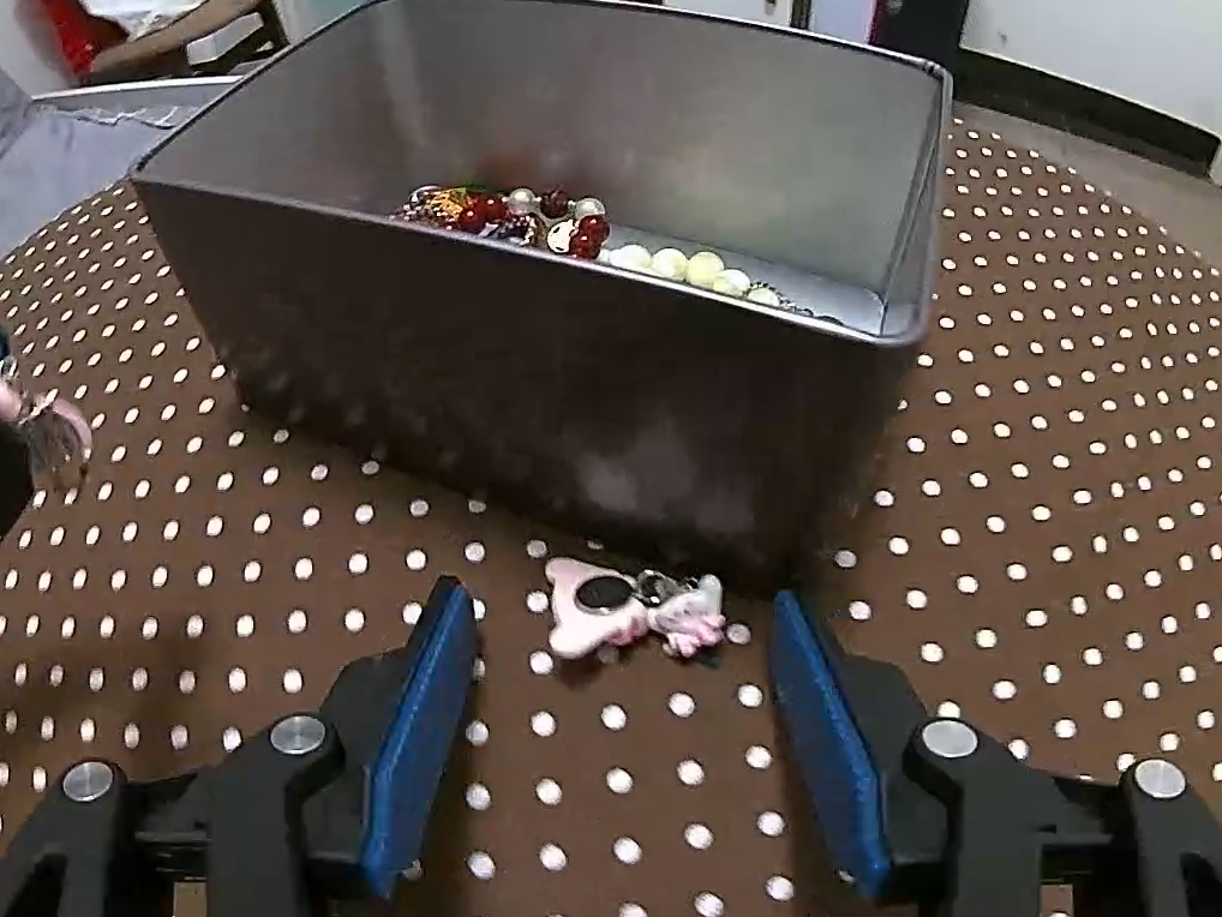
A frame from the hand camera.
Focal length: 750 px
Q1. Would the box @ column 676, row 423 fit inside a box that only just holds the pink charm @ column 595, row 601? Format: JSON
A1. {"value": "no"}

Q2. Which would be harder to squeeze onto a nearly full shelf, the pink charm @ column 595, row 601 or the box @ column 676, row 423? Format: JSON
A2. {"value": "the box"}

